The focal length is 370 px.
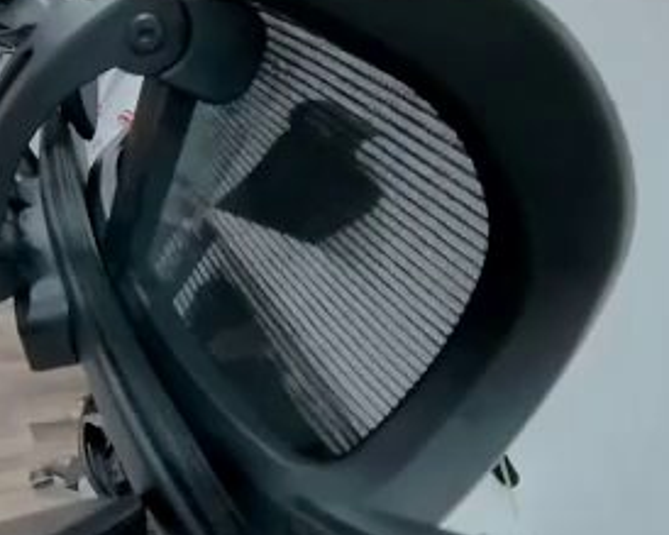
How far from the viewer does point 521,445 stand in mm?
878

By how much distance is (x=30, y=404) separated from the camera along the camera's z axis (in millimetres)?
728

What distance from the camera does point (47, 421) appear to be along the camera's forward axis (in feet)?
2.412

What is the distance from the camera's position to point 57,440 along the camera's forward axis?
72.1 cm

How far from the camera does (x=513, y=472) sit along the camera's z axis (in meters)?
0.776

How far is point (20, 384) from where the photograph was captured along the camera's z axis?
741mm

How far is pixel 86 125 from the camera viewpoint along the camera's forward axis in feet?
0.727

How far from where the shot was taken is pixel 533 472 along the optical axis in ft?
2.774
